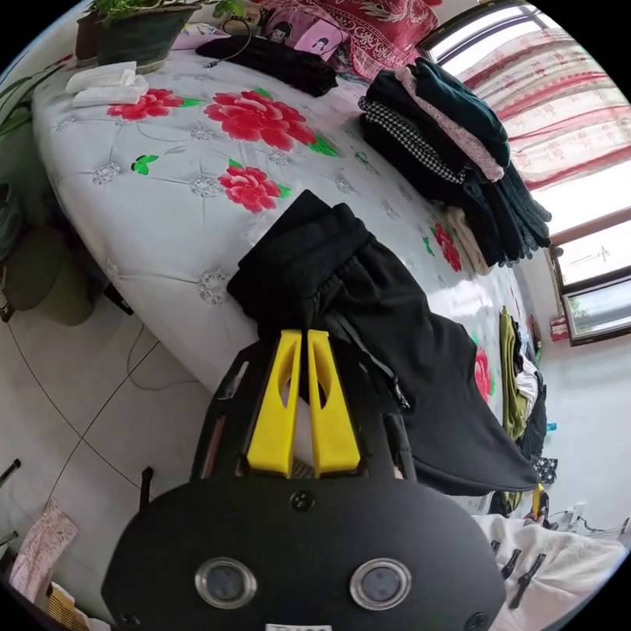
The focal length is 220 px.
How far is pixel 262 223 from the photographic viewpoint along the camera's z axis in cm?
23.1

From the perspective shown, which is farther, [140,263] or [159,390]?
[159,390]

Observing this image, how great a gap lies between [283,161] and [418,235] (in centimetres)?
32.0

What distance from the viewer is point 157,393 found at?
29.12 inches

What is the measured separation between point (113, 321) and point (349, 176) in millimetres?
1048

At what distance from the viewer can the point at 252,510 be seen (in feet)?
0.129

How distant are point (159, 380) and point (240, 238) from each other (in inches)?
34.40

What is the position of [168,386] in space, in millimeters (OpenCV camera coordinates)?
(-624, 293, 773)

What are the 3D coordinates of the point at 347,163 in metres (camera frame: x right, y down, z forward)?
(0.063, -0.296, 0.368)

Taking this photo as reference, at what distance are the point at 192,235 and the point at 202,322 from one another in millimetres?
86

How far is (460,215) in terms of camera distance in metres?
0.550

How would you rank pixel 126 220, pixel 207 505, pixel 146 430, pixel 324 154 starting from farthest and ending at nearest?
pixel 146 430 → pixel 324 154 → pixel 126 220 → pixel 207 505

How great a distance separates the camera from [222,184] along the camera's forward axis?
0.709 feet

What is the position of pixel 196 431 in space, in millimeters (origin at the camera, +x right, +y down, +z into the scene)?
(-511, 494, 775)

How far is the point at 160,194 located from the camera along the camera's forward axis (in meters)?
0.173

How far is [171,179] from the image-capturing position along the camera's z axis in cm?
18.2

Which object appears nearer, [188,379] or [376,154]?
[376,154]

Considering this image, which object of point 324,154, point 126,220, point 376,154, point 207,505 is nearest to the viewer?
point 207,505

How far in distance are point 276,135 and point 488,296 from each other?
33.35 inches

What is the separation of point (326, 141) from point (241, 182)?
24.5cm

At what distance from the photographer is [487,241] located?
527mm

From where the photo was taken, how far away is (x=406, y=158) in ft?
1.462

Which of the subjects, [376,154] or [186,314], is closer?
[186,314]
